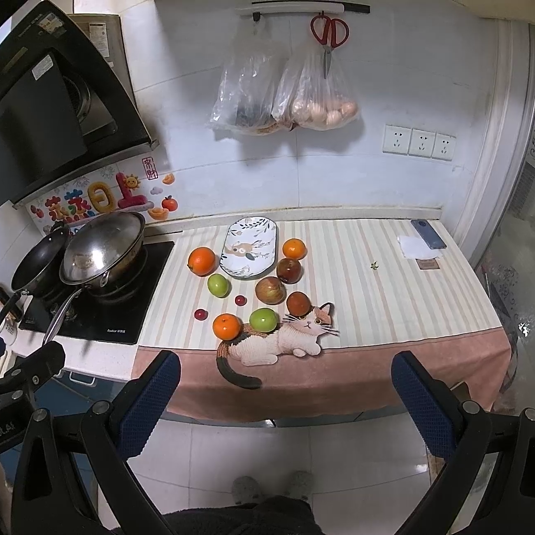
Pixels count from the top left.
Query: Edge to edge, how wide is the small orange at (226, 326)?
A. 6.2 centimetres B. 3.9 centimetres
Result: A. 6.2 centimetres
Query: i need the depth for the striped cloth at (398, 301)
A. 31.7 centimetres B. 60.7 centimetres C. 222.4 centimetres D. 116.2 centimetres
Result: B. 60.7 centimetres
